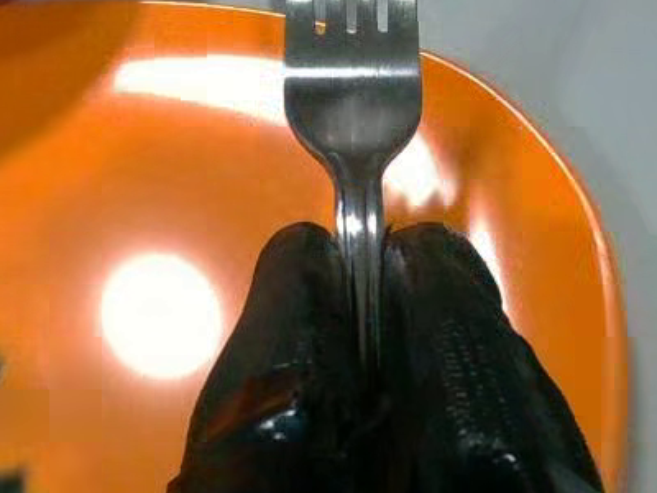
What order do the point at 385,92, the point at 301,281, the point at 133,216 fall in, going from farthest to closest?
the point at 133,216
the point at 385,92
the point at 301,281

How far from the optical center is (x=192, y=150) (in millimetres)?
162

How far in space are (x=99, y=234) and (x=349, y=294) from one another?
85 millimetres

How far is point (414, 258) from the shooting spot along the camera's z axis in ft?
0.284

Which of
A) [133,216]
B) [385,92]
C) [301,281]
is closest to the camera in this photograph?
[301,281]

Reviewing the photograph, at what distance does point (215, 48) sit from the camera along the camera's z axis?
0.169 meters

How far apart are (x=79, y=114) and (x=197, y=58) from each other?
34 mm

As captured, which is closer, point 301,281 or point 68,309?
point 301,281

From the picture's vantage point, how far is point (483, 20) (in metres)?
0.191

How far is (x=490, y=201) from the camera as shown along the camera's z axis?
5.71 inches

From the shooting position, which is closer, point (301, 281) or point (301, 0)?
point (301, 281)

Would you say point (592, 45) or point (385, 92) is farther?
point (592, 45)

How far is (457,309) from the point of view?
0.241 ft

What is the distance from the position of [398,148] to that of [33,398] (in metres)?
0.091

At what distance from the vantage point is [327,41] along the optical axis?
0.115 meters

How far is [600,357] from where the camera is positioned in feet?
0.422

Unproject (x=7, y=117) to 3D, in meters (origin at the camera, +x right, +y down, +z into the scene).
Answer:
(-0.084, -0.034, 0.169)

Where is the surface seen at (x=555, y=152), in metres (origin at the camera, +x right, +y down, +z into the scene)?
(0.050, -0.021, 0.147)

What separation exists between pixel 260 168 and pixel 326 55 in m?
0.047

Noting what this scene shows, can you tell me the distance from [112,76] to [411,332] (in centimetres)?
12.9

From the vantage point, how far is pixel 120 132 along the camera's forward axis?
16.7 cm

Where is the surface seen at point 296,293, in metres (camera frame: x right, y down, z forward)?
(-0.004, 0.005, 0.080)
